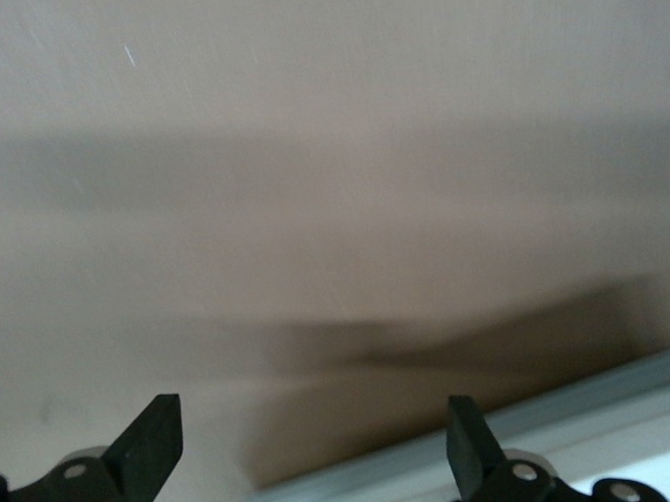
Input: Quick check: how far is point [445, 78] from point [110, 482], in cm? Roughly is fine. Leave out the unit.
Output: 16
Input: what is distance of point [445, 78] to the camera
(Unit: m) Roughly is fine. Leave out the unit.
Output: 0.17
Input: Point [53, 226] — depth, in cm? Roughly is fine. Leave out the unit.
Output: 20
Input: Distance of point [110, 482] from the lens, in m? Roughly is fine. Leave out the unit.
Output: 0.10
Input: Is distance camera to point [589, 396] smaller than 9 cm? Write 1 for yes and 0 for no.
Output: 0
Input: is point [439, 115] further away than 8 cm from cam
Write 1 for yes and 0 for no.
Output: 1
